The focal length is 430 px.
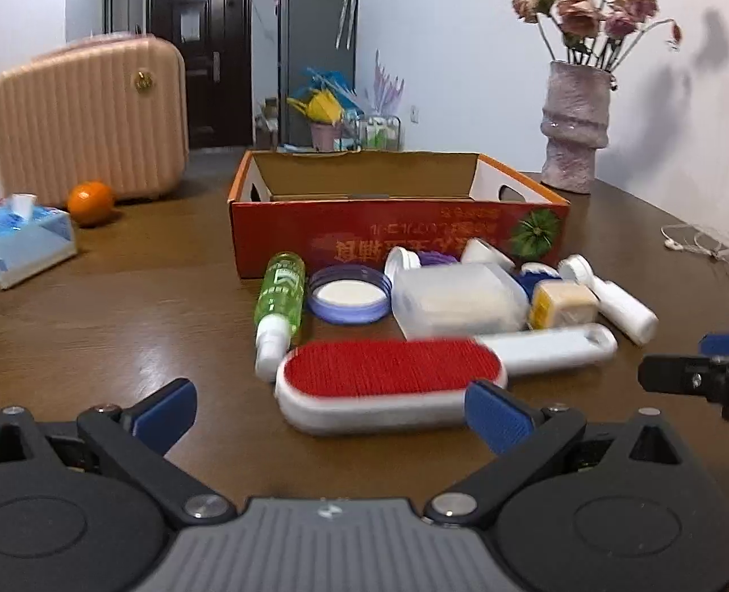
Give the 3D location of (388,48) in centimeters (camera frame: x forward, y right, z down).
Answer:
(210.7, 16.0, -139.6)

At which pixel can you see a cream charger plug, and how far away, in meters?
(561, 303), 0.281 meters

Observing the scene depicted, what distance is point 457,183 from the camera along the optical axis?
1.911 feet

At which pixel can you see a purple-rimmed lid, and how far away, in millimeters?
(348,292), 337 millimeters

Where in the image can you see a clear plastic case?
(457, 299)

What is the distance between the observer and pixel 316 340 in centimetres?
29.3

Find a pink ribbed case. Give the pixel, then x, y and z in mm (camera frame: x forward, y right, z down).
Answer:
(89, 120), at (447, -367, -234)

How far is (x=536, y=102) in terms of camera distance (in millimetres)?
1070

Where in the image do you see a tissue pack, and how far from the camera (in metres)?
(19, 238), 0.315 metres

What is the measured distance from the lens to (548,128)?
684 mm

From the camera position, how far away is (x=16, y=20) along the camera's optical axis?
1526mm

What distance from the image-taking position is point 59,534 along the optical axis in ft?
0.14

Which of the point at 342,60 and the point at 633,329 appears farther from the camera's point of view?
the point at 342,60

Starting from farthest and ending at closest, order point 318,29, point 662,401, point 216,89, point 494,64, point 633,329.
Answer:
point 216,89, point 318,29, point 494,64, point 633,329, point 662,401

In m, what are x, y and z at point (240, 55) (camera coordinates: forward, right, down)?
(3.923, -1.307, -2.605)

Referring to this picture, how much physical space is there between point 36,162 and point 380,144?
176.2cm

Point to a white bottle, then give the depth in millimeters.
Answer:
(618, 299), 315 millimeters

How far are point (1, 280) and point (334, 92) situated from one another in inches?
100.49

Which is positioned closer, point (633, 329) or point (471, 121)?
point (633, 329)

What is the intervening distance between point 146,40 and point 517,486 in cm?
61.1

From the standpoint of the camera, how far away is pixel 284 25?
250.7 cm

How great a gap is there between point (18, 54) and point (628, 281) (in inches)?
122.67

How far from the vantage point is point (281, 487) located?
0.19 m
